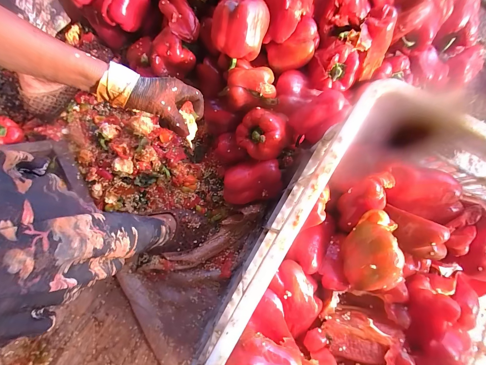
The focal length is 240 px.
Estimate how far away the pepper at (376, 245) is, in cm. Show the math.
Edge pixels: (372, 209), (372, 291)
Actual span: about 11.4 cm
Span in pixels = 291 - 209 = 82 px
Distance = focal length * actual span / span in pixels = 240 * 11.4 / 82 = 33.4 cm
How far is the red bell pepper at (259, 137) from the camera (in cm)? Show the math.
Edge pixels: (235, 133), (289, 133)
Actual span: about 10.3 cm
Span in pixels = 289 - 235 = 54 px
Distance = focal length * actual span / span in pixels = 240 * 10.3 / 54 = 45.8 cm
